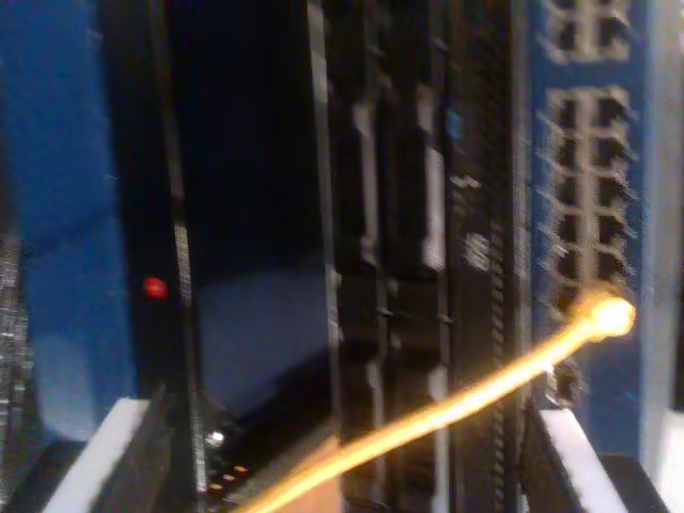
- Now find how far the point at (183, 390) is from the point at (612, 32). (Unit: cm) Roughly is fine. Number only.
= 27
- the depth at the point at (183, 390) (cm)? Roughly is fine. Number only.
= 36
- Between the point at (25, 393) and the point at (456, 77), what's the distance (cm)? Roughly is fine. Number only.
= 21
- I'd like to know which is nearer the camera: the point at (92, 34) or the point at (550, 268).
= point at (550, 268)
- Depth reading at the point at (25, 393) (cm)? Roughly is fine. Number only.
= 26
- Estimate the distance between the camera and the point at (612, 32). (Unit: cm) Roughly is fine. Number only.
= 23
- how far between the point at (92, 34) and the point at (516, 265)
(Unit: cm) Roughly is fine. Number only.
= 24
- Find the distance between the point at (516, 265) and the camera. (Unit: cm) Roughly is fine. Number only.
= 25
